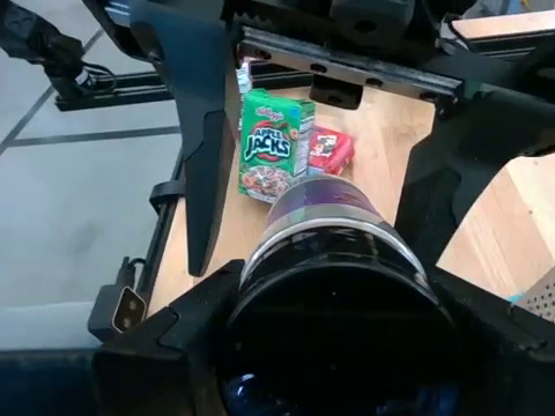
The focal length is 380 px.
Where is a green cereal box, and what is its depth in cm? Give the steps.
Pixel: (276, 116)
Edge pixels: (266, 202), (280, 97)
Size in pixels = √((280 - 266)² + (202 - 97)²) = 106 px
Actual size ≈ 11.9 cm
Distance = focal length · actual size / size in pixels = 380 · 11.9 / 106 = 42.7 cm
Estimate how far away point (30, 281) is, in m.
1.48
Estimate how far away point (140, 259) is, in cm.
42.5
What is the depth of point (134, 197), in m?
1.75
